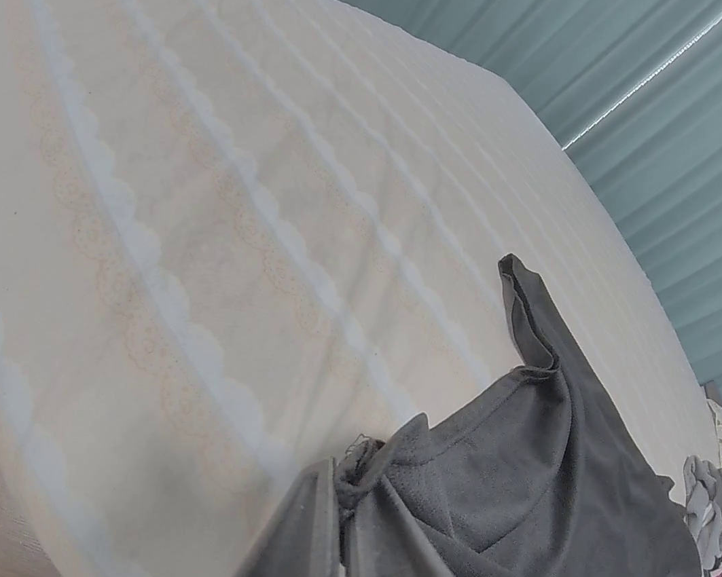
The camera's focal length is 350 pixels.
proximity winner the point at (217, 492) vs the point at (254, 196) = The point at (217, 492)
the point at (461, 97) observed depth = 0.578 m
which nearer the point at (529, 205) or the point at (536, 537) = The point at (536, 537)
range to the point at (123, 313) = 0.126 m
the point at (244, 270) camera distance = 0.168 m
